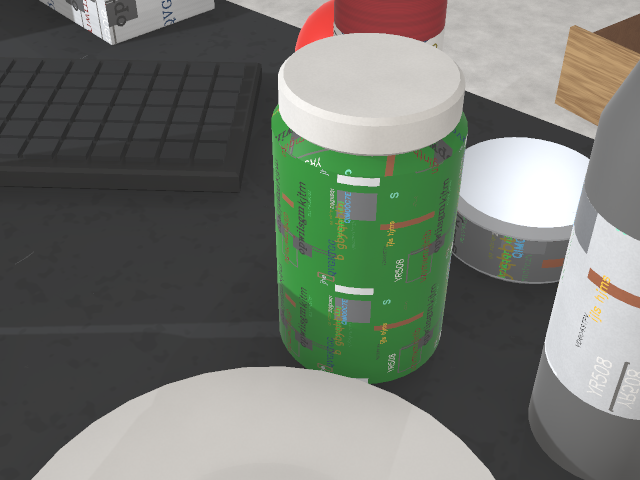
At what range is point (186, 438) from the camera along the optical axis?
1.064 ft

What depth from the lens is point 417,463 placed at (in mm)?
314

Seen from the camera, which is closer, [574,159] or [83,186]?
[574,159]

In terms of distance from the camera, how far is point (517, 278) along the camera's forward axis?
40.2 cm

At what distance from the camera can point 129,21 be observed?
0.603 m

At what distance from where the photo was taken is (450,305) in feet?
1.301

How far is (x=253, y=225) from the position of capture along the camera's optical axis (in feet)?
1.454

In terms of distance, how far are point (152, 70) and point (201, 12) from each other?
125 millimetres

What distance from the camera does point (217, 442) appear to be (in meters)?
0.325

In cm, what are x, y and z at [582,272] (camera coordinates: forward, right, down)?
(27.9, 8.7, 1.1)

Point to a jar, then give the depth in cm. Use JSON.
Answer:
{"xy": [366, 201], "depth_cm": 29.1}

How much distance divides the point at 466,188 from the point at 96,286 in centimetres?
18.5

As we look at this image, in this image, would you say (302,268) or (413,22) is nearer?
(302,268)

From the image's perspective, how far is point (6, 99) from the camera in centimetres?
51.0

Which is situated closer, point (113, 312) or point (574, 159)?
point (113, 312)

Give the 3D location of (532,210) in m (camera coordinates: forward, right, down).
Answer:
(0.396, 0.100, -0.014)

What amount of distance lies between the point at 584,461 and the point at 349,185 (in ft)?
0.455

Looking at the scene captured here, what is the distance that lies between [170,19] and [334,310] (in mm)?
375
